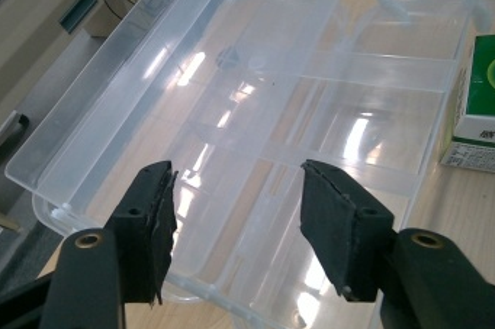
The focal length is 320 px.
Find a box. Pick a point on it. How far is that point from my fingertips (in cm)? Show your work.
Where the fingertips would meet: at (233, 188), depth ≈ 11.4 cm
Box: at (481, 148), depth ≈ 25.3 cm
Forward = object depth - fingertip depth = 25.3 - 11.4 = 13.9 cm
Right of the fingertips ≈ 21.3 cm
Down from the fingertips ≈ -2.3 cm
Straight-line distance = sqrt(forward^2 + right^2 + down^2) = sqrt(13.9^2 + 21.3^2 + (-2.3)^2) = 25.5 cm
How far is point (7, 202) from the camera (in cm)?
143.7
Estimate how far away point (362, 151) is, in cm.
33.1
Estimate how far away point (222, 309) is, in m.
0.31
